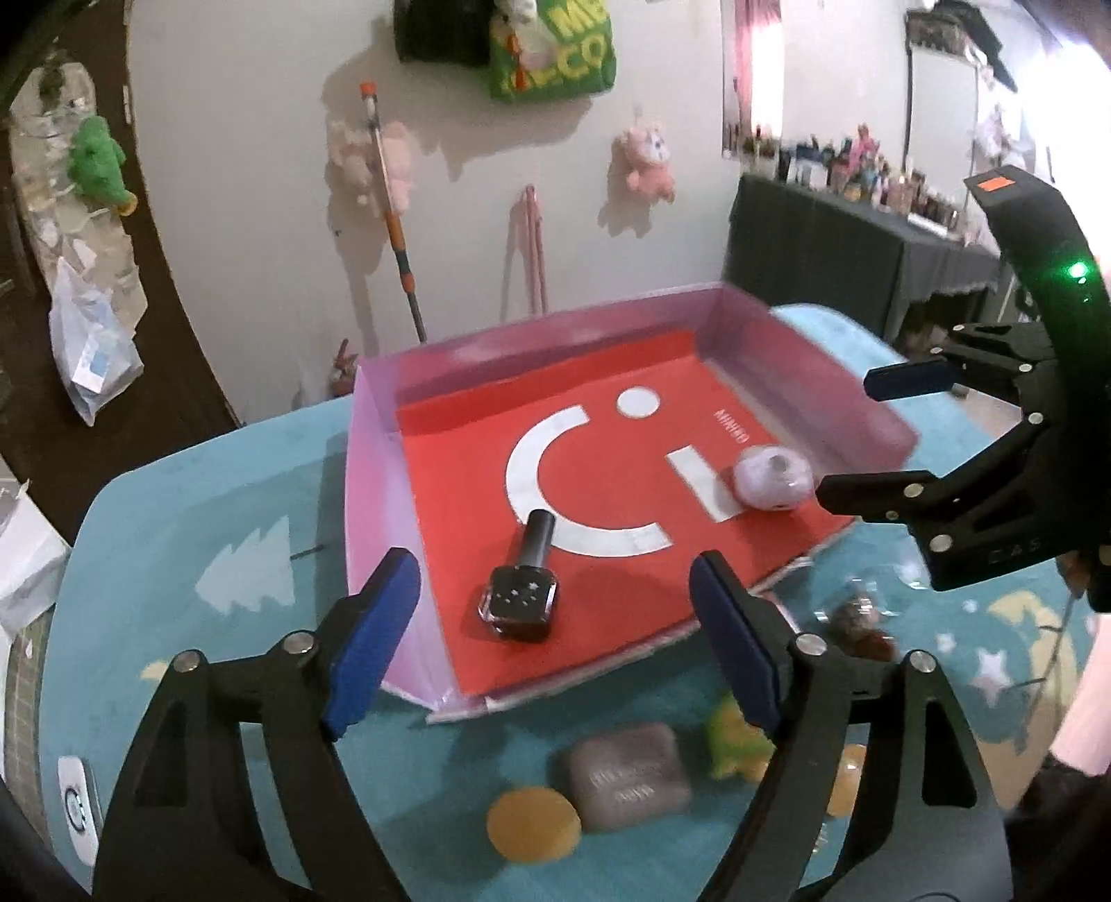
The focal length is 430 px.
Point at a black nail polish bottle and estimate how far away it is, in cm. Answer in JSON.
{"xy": [519, 599], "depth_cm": 19.3}
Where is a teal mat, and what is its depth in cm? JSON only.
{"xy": [208, 528], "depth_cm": 25.7}
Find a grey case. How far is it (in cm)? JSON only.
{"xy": [629, 778], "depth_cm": 13.3}
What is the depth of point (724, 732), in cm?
13.6
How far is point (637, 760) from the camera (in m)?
0.138
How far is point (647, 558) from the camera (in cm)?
23.0
